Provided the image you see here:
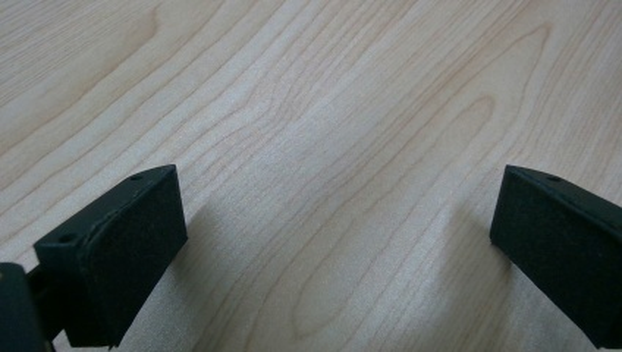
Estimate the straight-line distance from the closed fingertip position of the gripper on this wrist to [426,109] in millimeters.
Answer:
48

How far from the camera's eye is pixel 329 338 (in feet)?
0.302

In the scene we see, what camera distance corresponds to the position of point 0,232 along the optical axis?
10.0 centimetres

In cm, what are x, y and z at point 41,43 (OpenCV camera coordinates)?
(-11.0, -5.4, 12.9)

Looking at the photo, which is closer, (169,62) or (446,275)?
(446,275)

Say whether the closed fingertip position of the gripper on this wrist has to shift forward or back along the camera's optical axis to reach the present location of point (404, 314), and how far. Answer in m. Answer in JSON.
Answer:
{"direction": "back", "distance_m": 0.019}

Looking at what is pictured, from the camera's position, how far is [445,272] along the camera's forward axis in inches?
3.91

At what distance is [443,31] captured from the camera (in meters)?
0.135

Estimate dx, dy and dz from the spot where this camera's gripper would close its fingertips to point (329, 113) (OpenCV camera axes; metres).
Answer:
(-0.003, -0.031, 0.005)

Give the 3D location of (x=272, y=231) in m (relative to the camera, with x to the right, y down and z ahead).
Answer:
(-0.013, 0.018, 0.103)

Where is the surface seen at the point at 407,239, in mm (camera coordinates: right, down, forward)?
(31, 20, 103)

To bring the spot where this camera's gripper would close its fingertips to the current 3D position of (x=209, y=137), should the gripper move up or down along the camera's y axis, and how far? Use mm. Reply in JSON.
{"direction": "up", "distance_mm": 21}

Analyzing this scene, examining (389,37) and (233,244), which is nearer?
(233,244)

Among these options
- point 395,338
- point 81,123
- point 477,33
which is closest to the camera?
point 395,338

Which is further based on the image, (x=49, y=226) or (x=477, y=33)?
(x=477, y=33)

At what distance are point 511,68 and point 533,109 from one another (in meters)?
0.020

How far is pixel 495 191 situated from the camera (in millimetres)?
110

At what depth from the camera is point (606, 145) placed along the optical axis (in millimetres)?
116

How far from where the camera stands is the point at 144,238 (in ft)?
0.227

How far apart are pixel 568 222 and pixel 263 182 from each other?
3.24 inches

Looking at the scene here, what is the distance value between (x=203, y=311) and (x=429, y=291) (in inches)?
2.69

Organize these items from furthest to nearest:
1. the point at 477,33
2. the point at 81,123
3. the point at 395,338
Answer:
the point at 477,33
the point at 81,123
the point at 395,338

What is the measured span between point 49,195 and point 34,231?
0.46 inches

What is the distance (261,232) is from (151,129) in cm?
5.6

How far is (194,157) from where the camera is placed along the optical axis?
0.364 ft

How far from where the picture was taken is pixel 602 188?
0.111m

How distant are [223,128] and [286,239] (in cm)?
4.7
